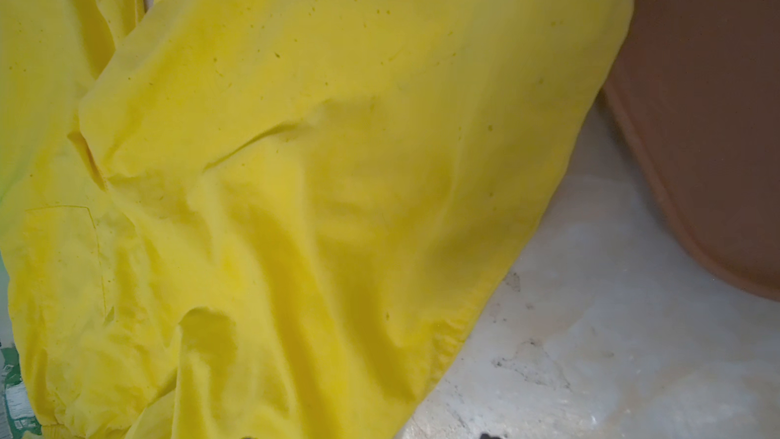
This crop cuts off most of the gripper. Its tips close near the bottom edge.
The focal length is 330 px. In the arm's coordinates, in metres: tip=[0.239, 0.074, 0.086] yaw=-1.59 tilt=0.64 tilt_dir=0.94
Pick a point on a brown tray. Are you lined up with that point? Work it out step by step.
Brown tray: at (728, 88)
Spot straight below the gripper: (453, 347)
Offset right in the picture ≈ 0.082 m
Offset up in the picture ≈ 0.096 m
Picture right, in the arm's axes = (cos(yaw), sin(yaw)) = (cos(-1.59), sin(-1.59)) = (-0.019, -1.000)
Picture up, in the arm's axes = (-sin(yaw), cos(yaw)) = (1.000, -0.019)
Move = offset right × picture right + offset up × picture up = 0.082 × (-0.019, -1.000) + 0.096 × (1.000, -0.019) = (0.094, -0.084) m
Target = tip + move = (0.239, 0.074) + (0.094, -0.084) = (0.333, -0.010) m
Length of the move = √(0.094² + (-0.084)²) = 0.126 m
Lined up (within 0.02 m)? 0.126 ≥ 0.02, so no
